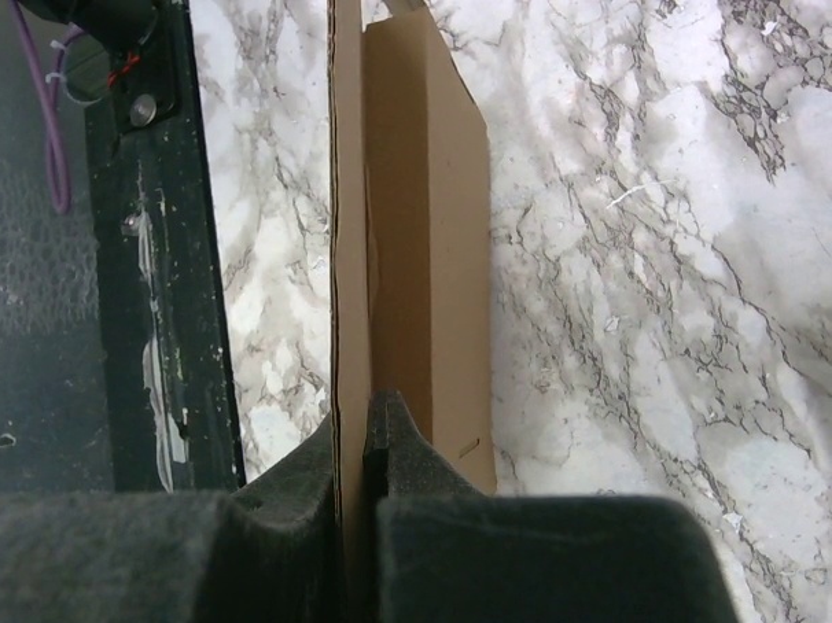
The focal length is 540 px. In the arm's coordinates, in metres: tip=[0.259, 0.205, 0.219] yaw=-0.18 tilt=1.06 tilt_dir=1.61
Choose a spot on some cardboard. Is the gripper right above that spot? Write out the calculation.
Cardboard: pixel (412, 236)
Where the gripper would land: (491, 402)
Gap right in the image ≈ -0.001 m
Gap up in the image ≈ 0.059 m
Image right, in the arm's axes = (cos(yaw), sin(yaw)) = (cos(-0.18), sin(-0.18)) = (0.984, -0.179)
Image up, in the arm's axes = (-sin(yaw), cos(yaw)) = (0.179, 0.984)
Move = gap right * image right + gap up * image up = -0.001 * (0.984, -0.179) + 0.059 * (0.179, 0.984) = (0.010, 0.058) m
New position = tip + move = (0.259, 0.205) + (0.010, 0.058) = (0.269, 0.263) m
Distance to move = sqrt(0.010^2 + 0.058^2) = 0.059 m
Lined up (within 0.02 m)? 0.059 >= 0.02, so no
